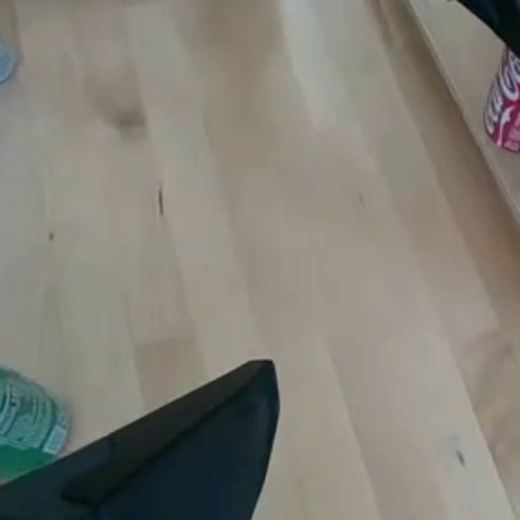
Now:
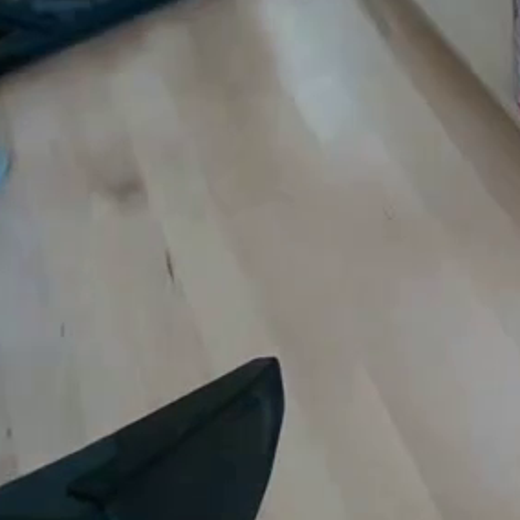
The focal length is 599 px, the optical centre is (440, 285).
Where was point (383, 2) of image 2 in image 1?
[390, 12]
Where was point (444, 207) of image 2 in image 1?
[408, 206]
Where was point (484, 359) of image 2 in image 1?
[417, 336]
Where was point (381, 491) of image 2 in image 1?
[316, 424]
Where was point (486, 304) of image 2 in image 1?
[427, 293]
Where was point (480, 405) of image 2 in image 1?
[407, 371]
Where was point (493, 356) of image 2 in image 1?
[425, 335]
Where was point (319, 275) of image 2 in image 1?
[293, 238]
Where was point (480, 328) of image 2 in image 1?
[419, 311]
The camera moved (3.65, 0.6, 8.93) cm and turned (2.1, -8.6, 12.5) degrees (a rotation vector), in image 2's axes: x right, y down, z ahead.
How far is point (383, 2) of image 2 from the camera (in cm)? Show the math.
In image 1: (390, 12)
Lens distortion: small
Corrected for the turn = (390, 12) rotated by (-2.1, 8.6, -12.5) degrees = (425, 47)
Parallax in y = 47 − 2 = 45 px
Pixels from centre = 47 − 285 = -238 px
Depth = (focal length × move down − pixels from centre × move ahead) / parallax = (599 × 0.6 − (-238) × 8.93) / 45 = (359.4 − (-2125.34)) / 45 = 2484.74 / 45 = 55.2 cm
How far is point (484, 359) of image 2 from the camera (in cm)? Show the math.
In image 1: (417, 336)
Lens distortion: small
Corrected for the turn = (417, 336) rotated by (-2.1, 8.6, -12.5) degrees = (521, 352)
Parallax in x = 521 − 484 = 37 px
Pixels from centre = 521 − 440 = 81 px
Depth = (focal length × move right − pixels from centre × move ahead) / parallax = (599 × 3.65 − 81 × 8.93) / 37 = (2186.35 − 723.33) / 37 = 1463.02 / 37 = 39.5 cm
